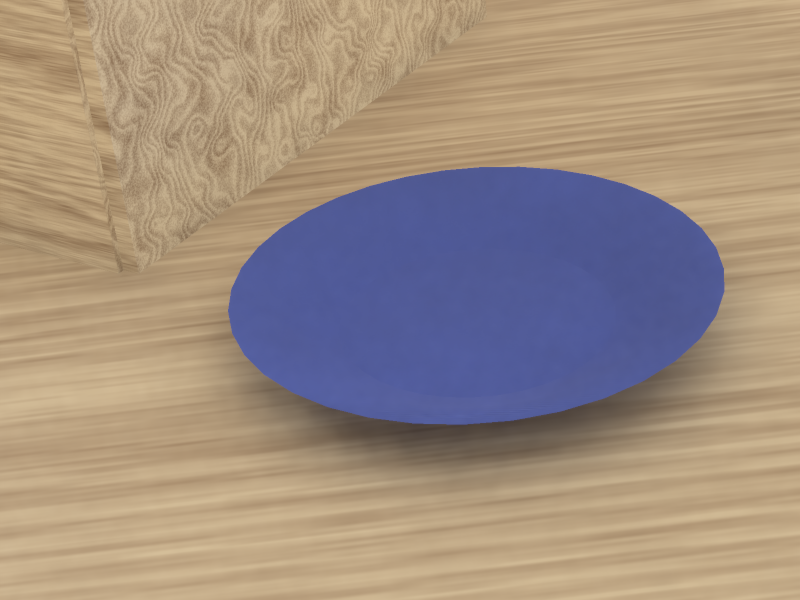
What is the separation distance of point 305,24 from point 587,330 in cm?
24.2

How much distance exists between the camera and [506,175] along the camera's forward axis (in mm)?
727

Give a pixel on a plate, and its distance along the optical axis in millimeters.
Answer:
(476, 295), 674 millimeters

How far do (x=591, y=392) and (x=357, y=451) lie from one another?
0.290 ft

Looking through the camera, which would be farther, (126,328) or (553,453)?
(126,328)

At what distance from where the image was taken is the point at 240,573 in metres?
0.54

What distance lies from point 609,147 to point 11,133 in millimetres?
283

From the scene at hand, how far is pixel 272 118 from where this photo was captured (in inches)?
30.96

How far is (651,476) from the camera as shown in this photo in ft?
1.86

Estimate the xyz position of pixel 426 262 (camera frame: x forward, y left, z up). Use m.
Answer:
(0.701, -0.011, 0.016)

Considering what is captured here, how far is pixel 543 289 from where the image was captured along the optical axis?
26.51 inches

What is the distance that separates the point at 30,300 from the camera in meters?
0.71

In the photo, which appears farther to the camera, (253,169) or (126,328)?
(253,169)

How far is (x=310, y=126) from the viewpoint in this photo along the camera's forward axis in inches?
32.12

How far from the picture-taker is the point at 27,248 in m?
0.75

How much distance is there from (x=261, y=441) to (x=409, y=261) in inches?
5.17

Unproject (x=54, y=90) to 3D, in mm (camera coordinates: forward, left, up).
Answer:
(688, 147, 89)

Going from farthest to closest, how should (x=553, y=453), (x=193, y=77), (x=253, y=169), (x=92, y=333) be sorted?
(x=253, y=169) > (x=193, y=77) > (x=92, y=333) > (x=553, y=453)
